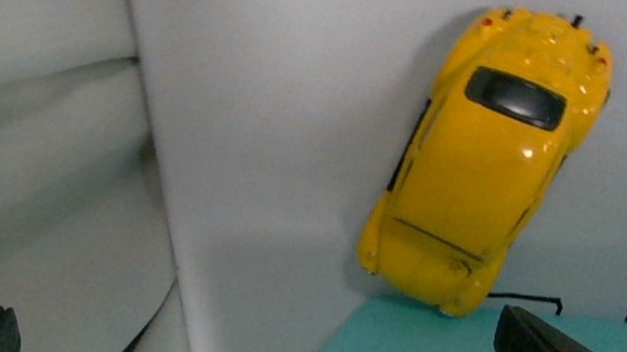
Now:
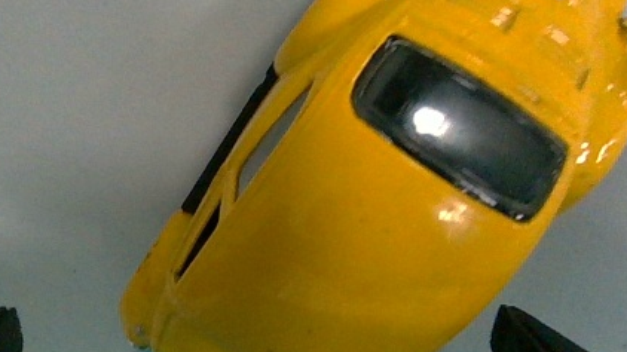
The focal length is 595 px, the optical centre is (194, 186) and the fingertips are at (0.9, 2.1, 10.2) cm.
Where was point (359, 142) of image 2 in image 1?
[471, 109]
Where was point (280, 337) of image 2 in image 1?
[449, 209]
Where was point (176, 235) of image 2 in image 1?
[387, 197]
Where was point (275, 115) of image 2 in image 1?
[432, 114]
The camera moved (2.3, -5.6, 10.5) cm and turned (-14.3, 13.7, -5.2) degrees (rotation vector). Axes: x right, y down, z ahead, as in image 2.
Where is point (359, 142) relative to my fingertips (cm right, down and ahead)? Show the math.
Same point in image 1: (471, 109)
Lens distortion: small
Without the rotation = (471, 109) rotated by (14.3, -13.7, 5.2) degrees = (335, -19)
Shift in y = -19 − 142 = -161 px
Pixels from centre = -19 − 186 = -205 px
Depth = (focal length × move down − pixels from centre × move ahead) ÷ shift = (595 × (-5.6) − (-205) × 10.5) ÷ (-161) = (-3332 − (-2152.5)) ÷ (-161) = -1179.5 ÷ (-161) = 7.3 cm
Right of the camera = (x − centre x) × depth ÷ focal length = (359 − 194) × 7.3 ÷ 595 = 2.0 cm
Down from the camera = (y − centre y) × depth ÷ focal length = (142 − 186) × 7.3 ÷ 595 = -0.5 cm
From the fingertips = (right, down, depth) − fingertips = (2.0, -0.5, 7.3) − (0.9, 2.1, 10.2) = (1.1, -2.6, -2.9) cm
Between the fingers? no
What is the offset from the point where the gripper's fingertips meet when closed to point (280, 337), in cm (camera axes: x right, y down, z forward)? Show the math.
Same point in image 1: (449, 209)
Lens distortion: small
Without the rotation = (449, 209) rotated by (14.3, -13.7, 5.2) degrees = (300, 78)
Shift in y = 78 − 337 = -259 px
Pixels from centre = 78 − 186 = -108 px
Depth = (focal length × move down − pixels from centre × move ahead) ÷ shift = (595 × (-5.6) − (-108) × 10.5) ÷ (-259) = (-3332 − (-1134)) ÷ (-259) = -2198 ÷ (-259) = 8.5 cm
Right of the camera = (x − centre x) × depth ÷ focal length = (280 − 194) × 8.5 ÷ 595 = 1.2 cm
Down from the camera = (y − centre y) × depth ÷ focal length = (337 − 186) × 8.5 ÷ 595 = 2.2 cm
From the fingertips = (right, down, depth) − fingertips = (1.2, 2.2, 8.5) − (0.9, 2.1, 10.2) = (0.3, 0.1, -1.7) cm
Between the fingers? yes
